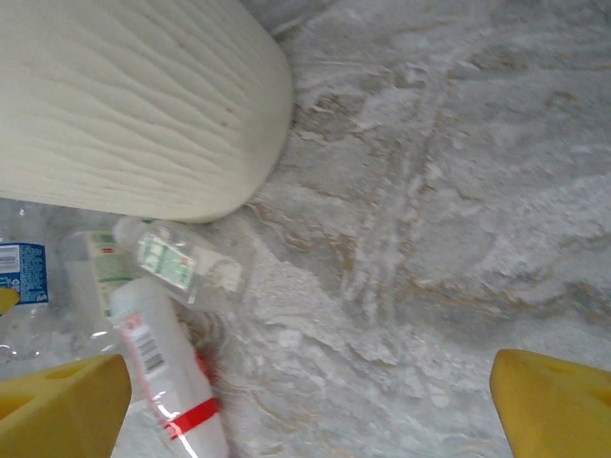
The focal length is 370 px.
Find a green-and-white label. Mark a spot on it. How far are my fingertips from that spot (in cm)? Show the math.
Where the fingertips would meet: at (311, 370), depth ≈ 9.3 cm
Green-and-white label: at (159, 258), depth ≈ 33.2 cm
Forward = object depth − fingertip depth = 33.2 − 9.3 = 23.9 cm
Right of the fingertips ≈ -13.2 cm
Down from the fingertips ≈ -1.0 cm
Distance = √(forward² + right² + down²) = √(23.9² + (-13.2)² + (-1.0)²) = 27.3 cm
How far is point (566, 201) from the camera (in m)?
0.225
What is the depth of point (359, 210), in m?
0.299
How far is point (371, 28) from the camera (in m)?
0.320
